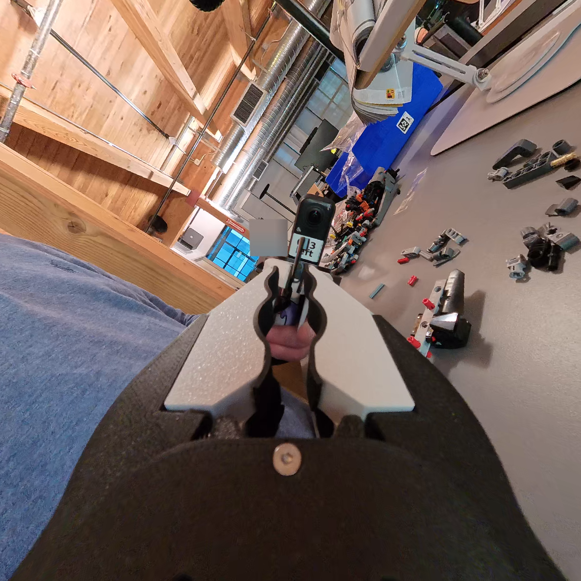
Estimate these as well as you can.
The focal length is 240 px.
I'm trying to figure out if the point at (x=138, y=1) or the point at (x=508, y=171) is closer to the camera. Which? The point at (x=508, y=171).
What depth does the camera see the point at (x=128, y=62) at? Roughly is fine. 104 in.
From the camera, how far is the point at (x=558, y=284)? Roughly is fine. 5 in.
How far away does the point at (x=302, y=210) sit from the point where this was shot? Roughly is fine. 12 in.
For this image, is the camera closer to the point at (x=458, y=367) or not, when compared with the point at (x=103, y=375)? Yes.
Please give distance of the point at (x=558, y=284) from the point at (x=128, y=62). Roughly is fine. 158 in.
